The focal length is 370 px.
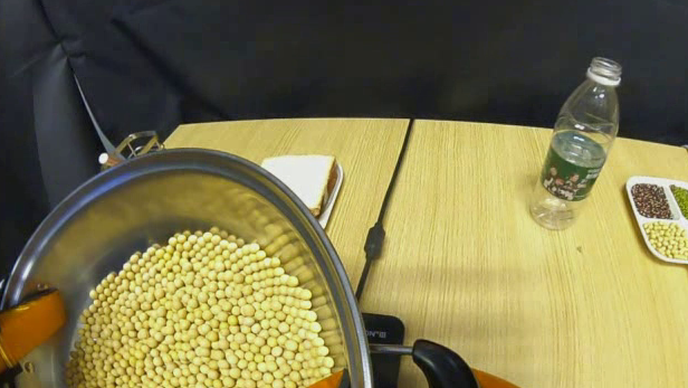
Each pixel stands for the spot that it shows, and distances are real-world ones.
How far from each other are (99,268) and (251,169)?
6.65 inches

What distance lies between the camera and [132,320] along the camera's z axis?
0.21m

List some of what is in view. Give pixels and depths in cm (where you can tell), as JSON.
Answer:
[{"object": "steel pot", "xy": [154, 201], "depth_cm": 23.4}, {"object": "black cable", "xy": [373, 239]}, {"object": "wooden table", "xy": [576, 336]}, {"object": "sandwich", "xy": [305, 178]}, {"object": "water bottle", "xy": [575, 143]}, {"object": "black induction cooktop", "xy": [385, 336]}]

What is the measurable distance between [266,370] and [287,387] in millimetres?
17

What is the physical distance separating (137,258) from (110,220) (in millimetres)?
39

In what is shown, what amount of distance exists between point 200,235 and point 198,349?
9.2 centimetres

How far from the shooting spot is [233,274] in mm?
222

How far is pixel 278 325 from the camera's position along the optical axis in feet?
0.63

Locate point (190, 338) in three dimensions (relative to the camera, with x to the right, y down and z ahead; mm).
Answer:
(-96, 93, 192)

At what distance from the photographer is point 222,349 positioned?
0.19 metres

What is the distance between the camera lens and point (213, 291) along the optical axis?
21.5cm

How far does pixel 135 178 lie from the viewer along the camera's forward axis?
222mm

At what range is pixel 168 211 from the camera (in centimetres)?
24.1

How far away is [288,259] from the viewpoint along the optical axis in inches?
8.23

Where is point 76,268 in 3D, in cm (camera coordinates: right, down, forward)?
(-21.0, 5.3, 22.2)

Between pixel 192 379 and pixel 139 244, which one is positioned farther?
pixel 139 244
